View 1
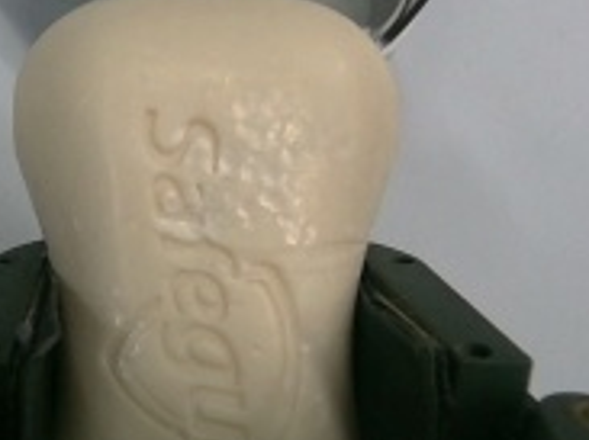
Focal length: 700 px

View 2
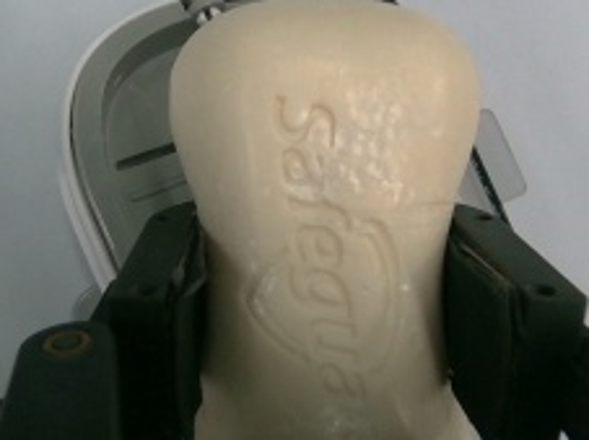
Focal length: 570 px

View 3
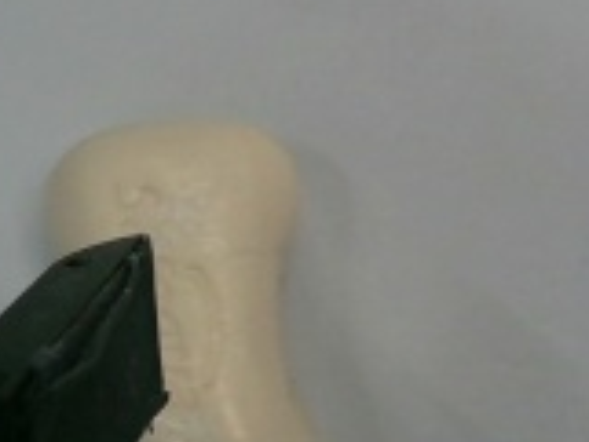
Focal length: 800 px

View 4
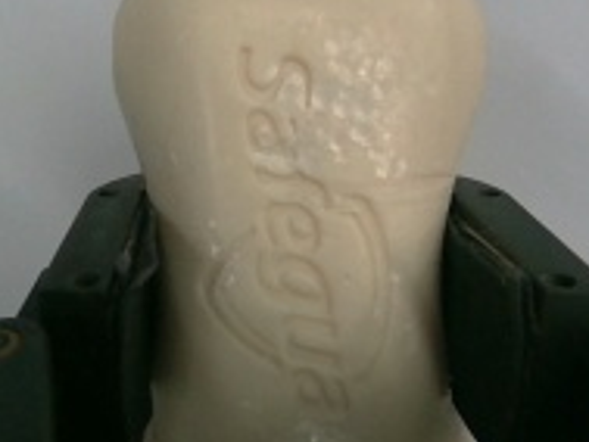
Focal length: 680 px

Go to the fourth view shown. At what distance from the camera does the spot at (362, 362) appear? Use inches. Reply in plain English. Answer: The spot at (362, 362) has a depth from the camera of 3.0 inches.
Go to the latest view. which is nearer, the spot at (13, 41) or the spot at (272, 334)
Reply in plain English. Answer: Checking the spot at (13, 41) against the spot at (272, 334), the one with less depth is the spot at (272, 334).
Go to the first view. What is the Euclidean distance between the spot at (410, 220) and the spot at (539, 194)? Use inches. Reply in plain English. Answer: Measured point to point, the spot at (410, 220) and the spot at (539, 194) are 1.8 inches apart.
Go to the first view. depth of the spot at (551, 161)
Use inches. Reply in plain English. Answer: The z-distance from the camera to the spot at (551, 161) is 9.7 inches.
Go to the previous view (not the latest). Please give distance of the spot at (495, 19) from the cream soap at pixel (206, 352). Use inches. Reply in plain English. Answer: Measured point to point, the spot at (495, 19) and the cream soap at pixel (206, 352) are 4.5 inches apart.
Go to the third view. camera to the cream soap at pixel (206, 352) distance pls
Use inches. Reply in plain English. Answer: Along the camera's viewing axis, the cream soap at pixel (206, 352) is 5.6 inches out.
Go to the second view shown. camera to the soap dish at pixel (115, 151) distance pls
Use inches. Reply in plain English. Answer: The soap dish at pixel (115, 151) is at a depth of 5.1 inches.
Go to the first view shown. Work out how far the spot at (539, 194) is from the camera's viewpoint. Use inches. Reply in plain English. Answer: From where the picture was taken, the spot at (539, 194) is about 9.6 inches away.
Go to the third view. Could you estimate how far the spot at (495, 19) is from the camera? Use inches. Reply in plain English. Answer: The camera's distance to the spot at (495, 19) comes out to 7.8 inches.
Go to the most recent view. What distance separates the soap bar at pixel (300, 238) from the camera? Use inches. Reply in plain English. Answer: The soap bar at pixel (300, 238) appears at a camera distance of 2.9 inches.
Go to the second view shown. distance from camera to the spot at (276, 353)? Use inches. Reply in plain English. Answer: The spot at (276, 353) has a depth from the camera of 3.0 inches.
